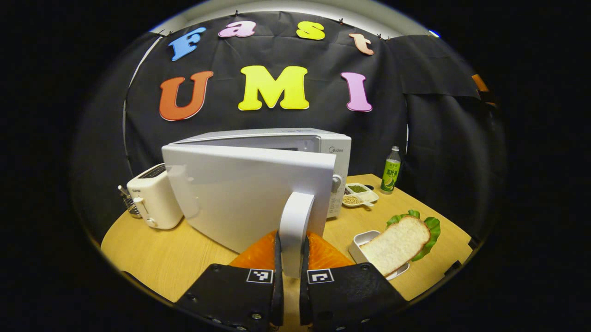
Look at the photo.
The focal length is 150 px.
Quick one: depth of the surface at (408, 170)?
Around 30.0 inches.

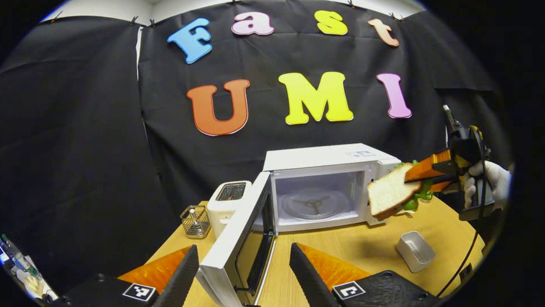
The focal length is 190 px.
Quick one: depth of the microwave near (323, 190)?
Around 26.9 inches.

